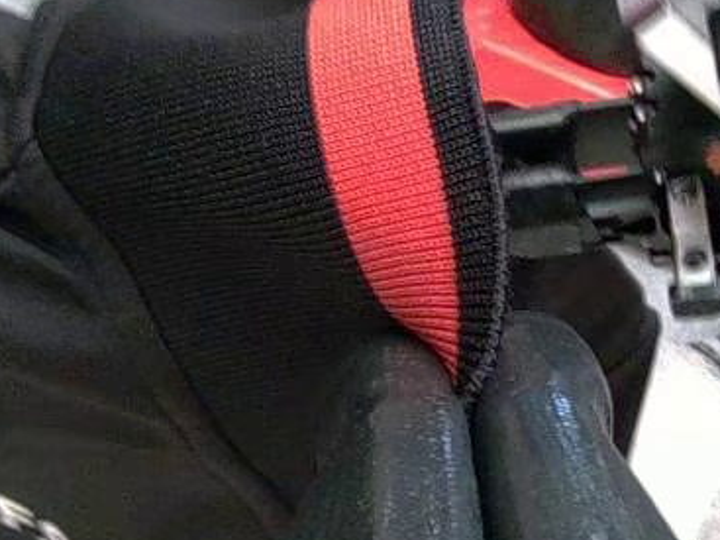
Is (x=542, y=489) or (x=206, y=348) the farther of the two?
(x=206, y=348)

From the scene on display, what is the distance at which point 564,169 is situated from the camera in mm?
213

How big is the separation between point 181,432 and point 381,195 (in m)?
0.073

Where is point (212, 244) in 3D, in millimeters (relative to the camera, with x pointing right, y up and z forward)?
(-21, 4, 114)

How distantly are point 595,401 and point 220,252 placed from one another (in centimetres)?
5.9

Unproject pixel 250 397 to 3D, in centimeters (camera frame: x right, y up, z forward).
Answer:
(-1.7, -2.0, 12.5)

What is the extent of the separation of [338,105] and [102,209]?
0.055 metres

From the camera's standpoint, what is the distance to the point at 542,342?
83 millimetres

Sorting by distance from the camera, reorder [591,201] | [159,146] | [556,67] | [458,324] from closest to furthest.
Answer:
[458,324] → [159,146] → [591,201] → [556,67]

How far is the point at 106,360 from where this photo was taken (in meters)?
0.137

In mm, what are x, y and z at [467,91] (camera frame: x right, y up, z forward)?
(12, 19, 86)

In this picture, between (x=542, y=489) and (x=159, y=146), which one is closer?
(x=542, y=489)

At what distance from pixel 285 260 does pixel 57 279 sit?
0.054m

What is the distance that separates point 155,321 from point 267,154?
4.4 cm

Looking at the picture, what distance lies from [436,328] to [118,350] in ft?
0.230

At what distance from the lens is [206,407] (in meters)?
0.133

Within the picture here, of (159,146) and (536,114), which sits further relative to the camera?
(536,114)

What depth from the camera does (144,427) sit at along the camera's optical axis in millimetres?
145

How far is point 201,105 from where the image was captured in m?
0.108

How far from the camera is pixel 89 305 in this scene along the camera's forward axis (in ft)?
0.444

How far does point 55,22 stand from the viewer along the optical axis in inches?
5.26

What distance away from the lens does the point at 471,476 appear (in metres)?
0.067

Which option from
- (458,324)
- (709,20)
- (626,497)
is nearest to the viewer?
(626,497)
